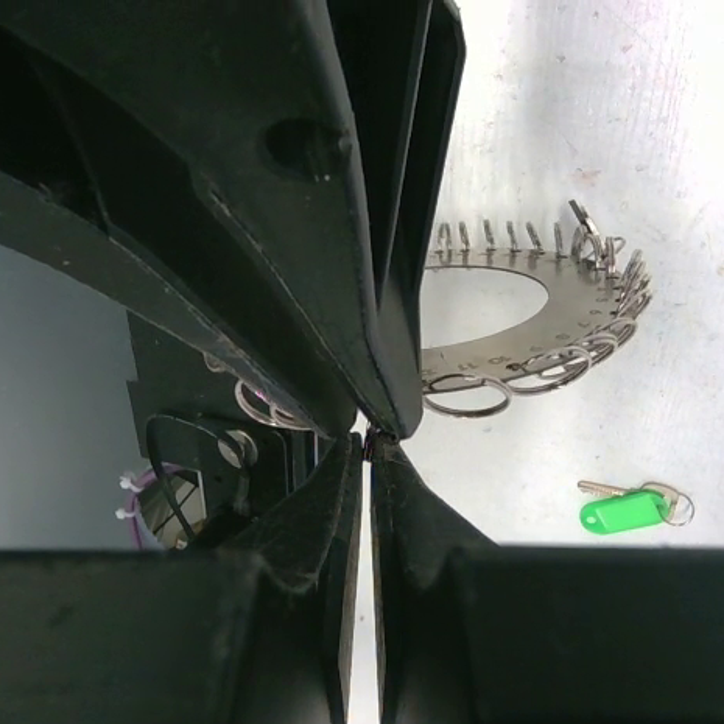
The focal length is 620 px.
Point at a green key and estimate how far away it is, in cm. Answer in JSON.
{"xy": [636, 509], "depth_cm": 34.2}
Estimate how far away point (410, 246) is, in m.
0.123
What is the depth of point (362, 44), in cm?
9.1
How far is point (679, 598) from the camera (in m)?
0.032
